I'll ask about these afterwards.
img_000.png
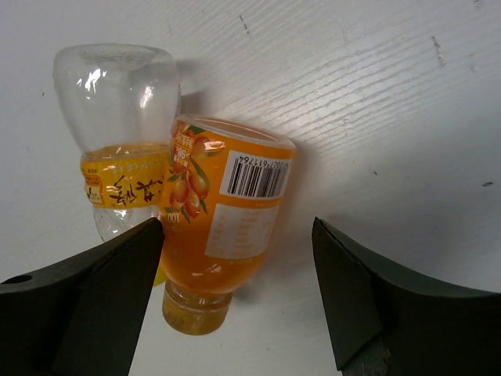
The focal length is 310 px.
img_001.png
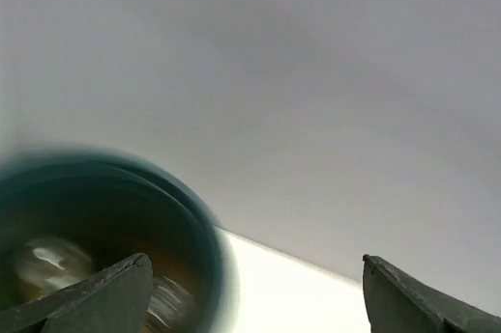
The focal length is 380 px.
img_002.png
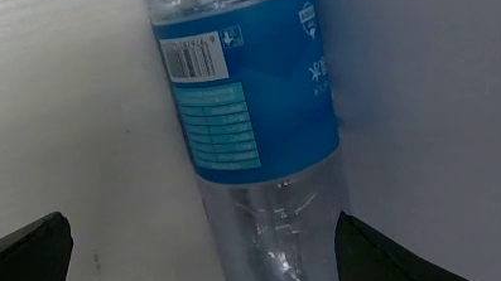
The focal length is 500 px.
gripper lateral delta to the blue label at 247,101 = right: 1.5 centimetres
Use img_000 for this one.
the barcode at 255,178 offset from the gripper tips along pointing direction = 0.8 centimetres
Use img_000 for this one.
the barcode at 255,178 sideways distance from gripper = right: 0.8 centimetres
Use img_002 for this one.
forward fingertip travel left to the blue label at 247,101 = 5.1 centimetres
